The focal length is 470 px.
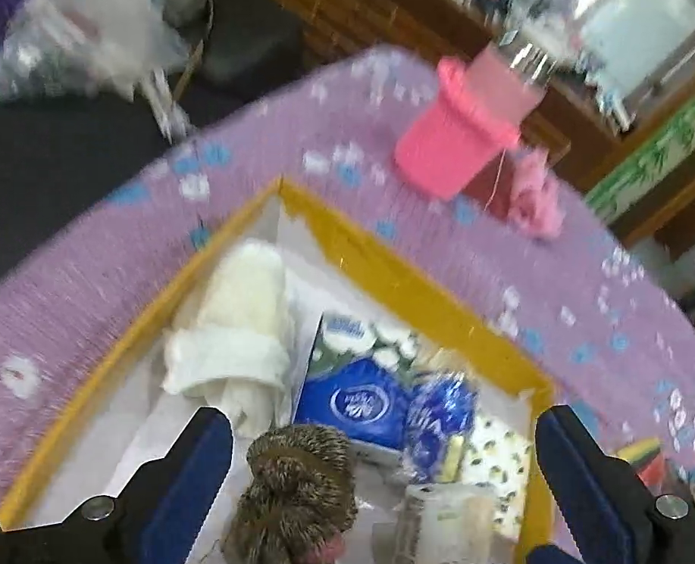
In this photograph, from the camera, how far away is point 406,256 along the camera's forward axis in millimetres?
357

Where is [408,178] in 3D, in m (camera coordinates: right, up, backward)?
(0.055, 0.096, -0.426)

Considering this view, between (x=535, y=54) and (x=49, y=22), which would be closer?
(x=535, y=54)

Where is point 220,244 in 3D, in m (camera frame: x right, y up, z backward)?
(-0.061, 0.018, -0.219)

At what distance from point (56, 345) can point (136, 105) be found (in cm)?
75.9

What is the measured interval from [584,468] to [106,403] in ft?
0.578

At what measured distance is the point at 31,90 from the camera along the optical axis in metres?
0.639

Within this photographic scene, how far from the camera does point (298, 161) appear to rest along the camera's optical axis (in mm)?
352

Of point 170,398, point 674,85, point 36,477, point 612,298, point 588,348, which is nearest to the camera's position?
point 36,477

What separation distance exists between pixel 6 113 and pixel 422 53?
952 millimetres

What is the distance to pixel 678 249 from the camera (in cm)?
399.4

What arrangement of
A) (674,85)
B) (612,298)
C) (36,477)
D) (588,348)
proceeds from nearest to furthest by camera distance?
(36,477) → (588,348) → (612,298) → (674,85)

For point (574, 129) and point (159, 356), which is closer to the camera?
point (159, 356)

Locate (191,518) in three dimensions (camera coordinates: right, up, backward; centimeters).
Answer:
(-3.3, -4.9, -8.6)

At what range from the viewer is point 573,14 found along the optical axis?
1.075m

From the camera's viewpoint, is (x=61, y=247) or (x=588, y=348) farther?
(x=588, y=348)

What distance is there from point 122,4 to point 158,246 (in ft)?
2.303

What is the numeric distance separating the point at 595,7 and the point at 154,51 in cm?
116.0

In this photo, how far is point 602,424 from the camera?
14.53 inches

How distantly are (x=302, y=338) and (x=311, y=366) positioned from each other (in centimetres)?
2.4

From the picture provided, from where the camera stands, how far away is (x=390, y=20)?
107.0 cm

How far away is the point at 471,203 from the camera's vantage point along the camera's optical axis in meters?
0.476

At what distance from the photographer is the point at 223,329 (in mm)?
194
